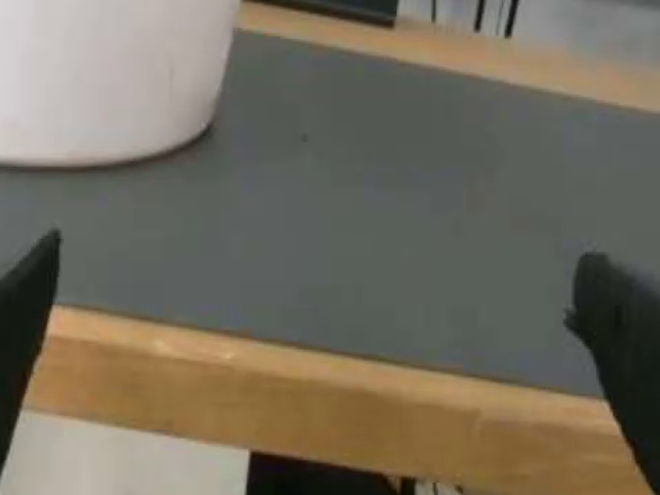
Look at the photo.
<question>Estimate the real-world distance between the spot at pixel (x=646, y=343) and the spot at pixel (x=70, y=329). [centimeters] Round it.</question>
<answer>15cm</answer>
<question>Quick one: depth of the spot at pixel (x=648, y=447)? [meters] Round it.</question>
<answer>0.12m</answer>
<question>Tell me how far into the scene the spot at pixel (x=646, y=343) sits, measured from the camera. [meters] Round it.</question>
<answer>0.12m</answer>
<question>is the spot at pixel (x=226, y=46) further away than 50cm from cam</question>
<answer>no</answer>
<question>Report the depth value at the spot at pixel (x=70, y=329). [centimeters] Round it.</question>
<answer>19cm</answer>
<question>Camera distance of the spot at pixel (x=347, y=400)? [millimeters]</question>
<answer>204mm</answer>
